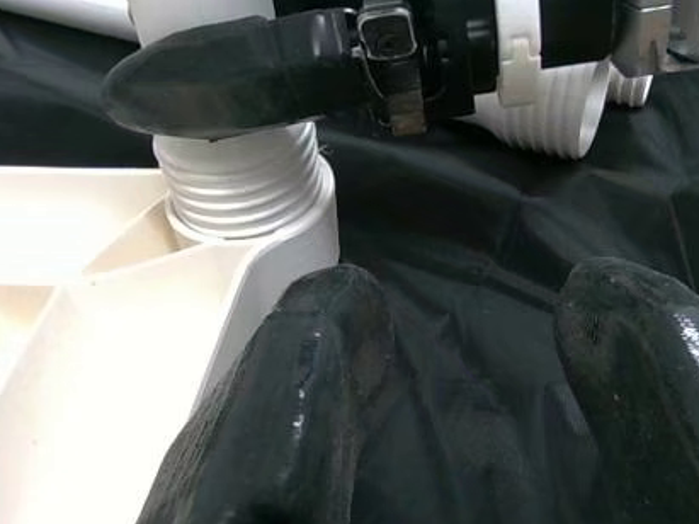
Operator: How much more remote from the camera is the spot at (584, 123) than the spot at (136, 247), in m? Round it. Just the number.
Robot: 0.05
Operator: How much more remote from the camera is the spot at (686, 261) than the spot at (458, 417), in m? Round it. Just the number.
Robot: 0.05
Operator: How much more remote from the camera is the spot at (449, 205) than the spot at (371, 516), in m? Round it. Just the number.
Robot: 0.07
